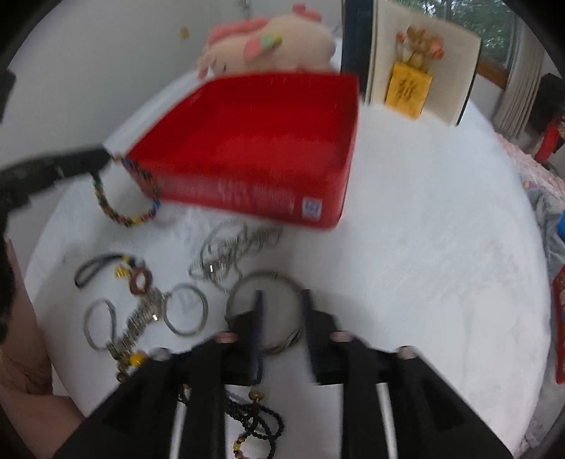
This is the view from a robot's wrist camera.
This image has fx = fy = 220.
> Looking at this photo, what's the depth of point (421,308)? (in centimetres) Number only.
14.5
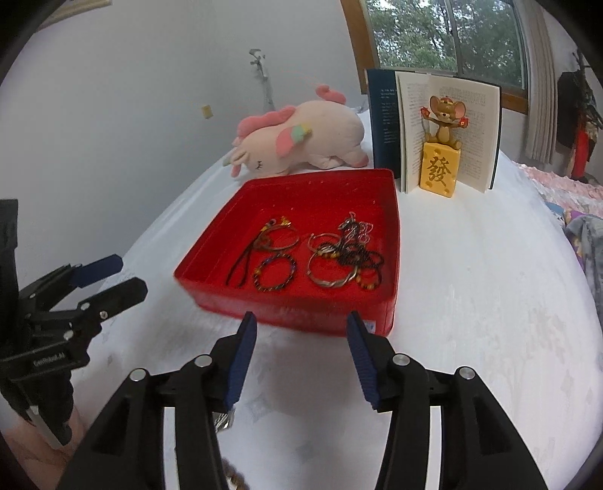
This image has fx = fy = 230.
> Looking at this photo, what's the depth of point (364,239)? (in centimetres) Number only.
31.1
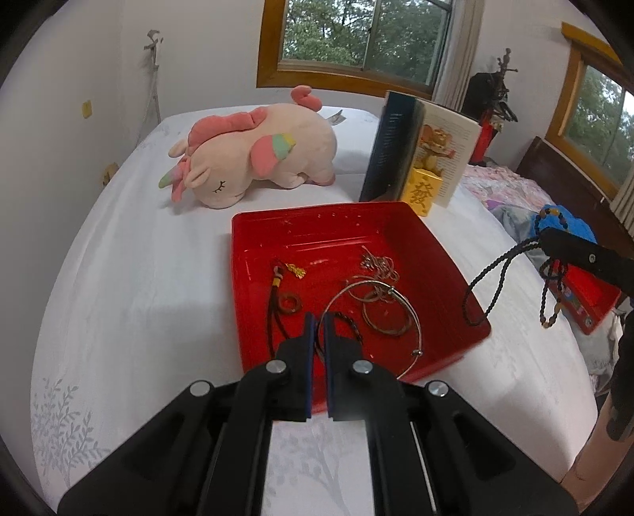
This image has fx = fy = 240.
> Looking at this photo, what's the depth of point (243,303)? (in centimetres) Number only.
25.2
